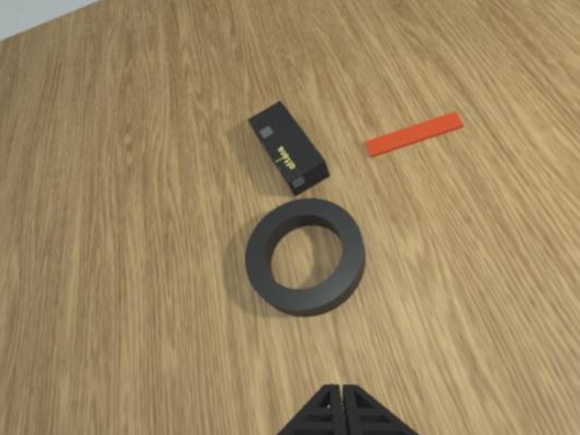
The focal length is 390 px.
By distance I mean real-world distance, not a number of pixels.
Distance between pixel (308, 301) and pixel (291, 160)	15 cm
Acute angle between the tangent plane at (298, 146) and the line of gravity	90 degrees
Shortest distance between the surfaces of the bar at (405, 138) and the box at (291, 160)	5 cm
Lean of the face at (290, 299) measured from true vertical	90 degrees
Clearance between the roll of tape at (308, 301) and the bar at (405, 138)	8 cm
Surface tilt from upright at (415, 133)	89 degrees
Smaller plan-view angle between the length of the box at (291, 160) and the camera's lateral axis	63 degrees
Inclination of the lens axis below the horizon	57 degrees
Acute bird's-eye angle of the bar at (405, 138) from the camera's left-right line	12 degrees
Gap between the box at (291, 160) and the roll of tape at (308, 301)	2 cm
